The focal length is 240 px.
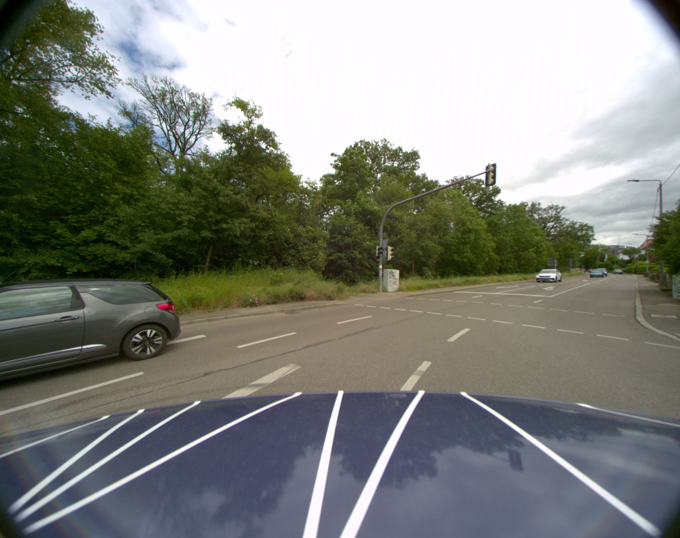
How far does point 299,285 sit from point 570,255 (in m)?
82.6

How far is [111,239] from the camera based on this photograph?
9.18 metres

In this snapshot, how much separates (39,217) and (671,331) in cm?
2088

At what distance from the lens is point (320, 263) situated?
15.1 meters

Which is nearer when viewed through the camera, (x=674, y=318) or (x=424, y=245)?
(x=674, y=318)

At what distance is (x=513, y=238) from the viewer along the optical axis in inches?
1855

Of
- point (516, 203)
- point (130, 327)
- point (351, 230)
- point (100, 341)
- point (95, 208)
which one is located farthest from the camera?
point (516, 203)

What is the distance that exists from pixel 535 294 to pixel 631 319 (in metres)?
7.48

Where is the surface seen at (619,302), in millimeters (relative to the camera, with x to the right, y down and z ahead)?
(14418, 1577, 12383)

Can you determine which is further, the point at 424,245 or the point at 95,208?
the point at 424,245

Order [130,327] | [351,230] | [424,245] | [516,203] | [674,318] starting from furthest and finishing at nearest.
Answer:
1. [516,203]
2. [424,245]
3. [351,230]
4. [674,318]
5. [130,327]

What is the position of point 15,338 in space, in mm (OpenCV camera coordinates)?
(-4309, 877, 3155)

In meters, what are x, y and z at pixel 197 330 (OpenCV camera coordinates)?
(-4.17, 1.71, 6.94)

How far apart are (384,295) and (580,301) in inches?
391

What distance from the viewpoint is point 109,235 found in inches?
378

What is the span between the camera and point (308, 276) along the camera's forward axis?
41.9 feet

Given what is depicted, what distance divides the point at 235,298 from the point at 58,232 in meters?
7.56

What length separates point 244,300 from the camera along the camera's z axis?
9.44 metres

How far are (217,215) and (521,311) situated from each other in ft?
46.6

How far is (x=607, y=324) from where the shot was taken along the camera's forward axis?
7.57 m

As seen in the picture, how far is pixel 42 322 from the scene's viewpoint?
3568 millimetres

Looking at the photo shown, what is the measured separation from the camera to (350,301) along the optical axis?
1235 cm

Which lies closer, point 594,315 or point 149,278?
point 594,315
